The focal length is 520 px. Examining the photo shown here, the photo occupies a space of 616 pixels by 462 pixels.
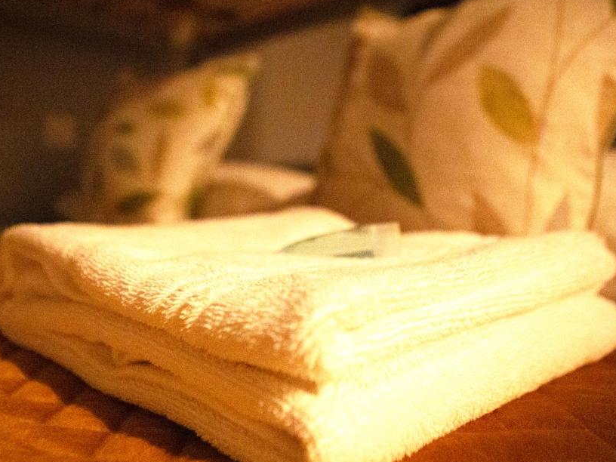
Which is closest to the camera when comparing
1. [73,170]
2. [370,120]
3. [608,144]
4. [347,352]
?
[347,352]

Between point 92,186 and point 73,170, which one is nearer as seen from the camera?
point 92,186

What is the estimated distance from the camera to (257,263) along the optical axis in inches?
17.3

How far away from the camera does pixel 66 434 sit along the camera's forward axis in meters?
0.34

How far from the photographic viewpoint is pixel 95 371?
417 mm

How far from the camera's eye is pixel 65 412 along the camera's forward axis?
377mm

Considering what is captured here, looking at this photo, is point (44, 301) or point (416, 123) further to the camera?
point (416, 123)

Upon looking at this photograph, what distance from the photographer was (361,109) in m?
0.83

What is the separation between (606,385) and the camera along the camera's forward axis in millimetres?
453

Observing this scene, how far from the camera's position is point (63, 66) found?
1.91 m

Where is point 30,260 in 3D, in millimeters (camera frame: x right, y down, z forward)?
(-278, 29, 525)

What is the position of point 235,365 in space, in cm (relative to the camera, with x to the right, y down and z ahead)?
(-4, 8, 31)

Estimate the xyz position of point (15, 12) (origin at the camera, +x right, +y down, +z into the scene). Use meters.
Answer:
(-0.97, -0.73, 1.74)

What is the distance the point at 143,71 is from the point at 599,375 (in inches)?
80.2

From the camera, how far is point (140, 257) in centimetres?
45

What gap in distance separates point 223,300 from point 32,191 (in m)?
1.82

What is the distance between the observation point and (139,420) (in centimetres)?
37

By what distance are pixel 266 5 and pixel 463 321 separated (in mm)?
1525

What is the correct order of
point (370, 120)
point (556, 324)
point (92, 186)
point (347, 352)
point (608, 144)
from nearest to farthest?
point (347, 352), point (556, 324), point (608, 144), point (370, 120), point (92, 186)

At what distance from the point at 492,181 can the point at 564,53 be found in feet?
0.60

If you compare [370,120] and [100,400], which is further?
[370,120]

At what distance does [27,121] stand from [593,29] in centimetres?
179

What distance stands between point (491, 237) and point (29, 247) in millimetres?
518
